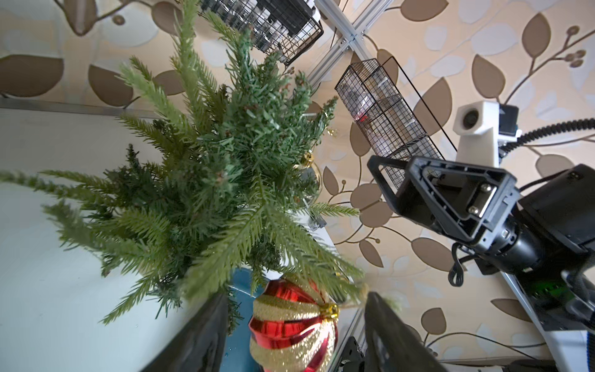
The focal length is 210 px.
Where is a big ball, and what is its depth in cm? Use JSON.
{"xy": [293, 325], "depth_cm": 14.7}
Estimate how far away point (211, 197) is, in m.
0.135
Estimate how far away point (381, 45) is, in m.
0.639
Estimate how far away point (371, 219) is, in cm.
75.1
